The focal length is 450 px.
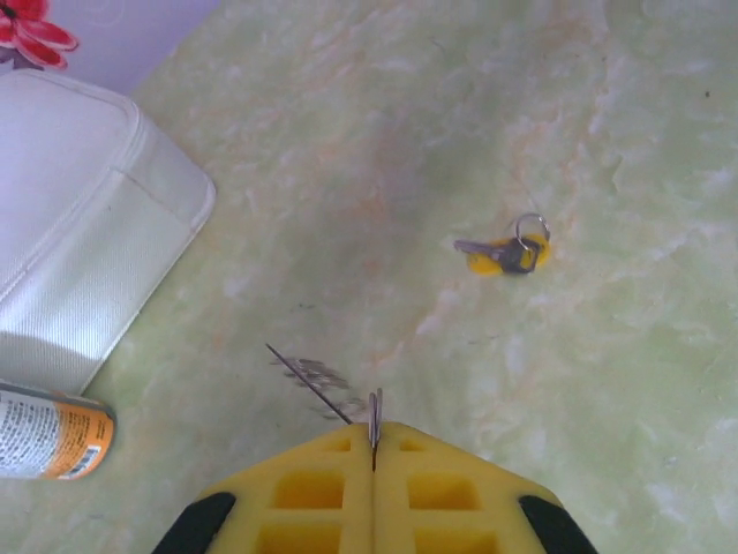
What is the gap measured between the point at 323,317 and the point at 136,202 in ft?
0.510

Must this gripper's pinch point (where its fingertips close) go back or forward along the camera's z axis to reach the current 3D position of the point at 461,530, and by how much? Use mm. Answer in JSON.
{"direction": "back", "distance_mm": 37}

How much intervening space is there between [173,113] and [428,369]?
37.6 cm

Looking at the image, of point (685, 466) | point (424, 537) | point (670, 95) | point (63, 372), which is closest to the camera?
point (424, 537)

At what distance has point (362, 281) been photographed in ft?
1.001

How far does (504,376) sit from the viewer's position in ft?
0.822

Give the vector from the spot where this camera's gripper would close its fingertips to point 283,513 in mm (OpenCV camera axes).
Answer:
(-13, 2, -35)

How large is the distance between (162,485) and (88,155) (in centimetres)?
22.7

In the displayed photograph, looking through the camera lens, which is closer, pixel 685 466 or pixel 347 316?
pixel 685 466

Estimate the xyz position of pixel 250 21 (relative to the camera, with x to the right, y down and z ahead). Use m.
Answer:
(-0.129, -0.278, 0.490)

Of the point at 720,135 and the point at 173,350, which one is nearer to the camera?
the point at 720,135

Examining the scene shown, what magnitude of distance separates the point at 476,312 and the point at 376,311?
6.3 cm

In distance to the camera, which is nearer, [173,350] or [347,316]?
[347,316]

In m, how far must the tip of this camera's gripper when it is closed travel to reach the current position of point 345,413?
0.182

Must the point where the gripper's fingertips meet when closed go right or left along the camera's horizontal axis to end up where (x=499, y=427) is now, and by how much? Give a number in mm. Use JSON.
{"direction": "right", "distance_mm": 68}

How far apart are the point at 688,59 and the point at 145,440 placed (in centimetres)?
44.6

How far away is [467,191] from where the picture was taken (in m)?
0.310

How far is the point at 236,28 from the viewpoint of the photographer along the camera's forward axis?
49.3 centimetres

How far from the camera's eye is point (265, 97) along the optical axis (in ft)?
1.391

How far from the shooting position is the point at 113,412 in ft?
1.051

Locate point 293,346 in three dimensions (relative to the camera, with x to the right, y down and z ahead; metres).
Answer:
(-0.050, 0.046, 0.300)

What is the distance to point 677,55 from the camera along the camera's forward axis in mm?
305

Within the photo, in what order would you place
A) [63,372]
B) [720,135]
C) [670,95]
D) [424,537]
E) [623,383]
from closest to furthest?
[424,537]
[623,383]
[720,135]
[670,95]
[63,372]

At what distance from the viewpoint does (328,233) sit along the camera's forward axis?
0.332m

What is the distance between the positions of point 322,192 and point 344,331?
0.118 meters

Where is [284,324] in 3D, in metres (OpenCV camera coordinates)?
(-0.058, 0.033, 0.309)

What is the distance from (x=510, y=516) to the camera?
59mm
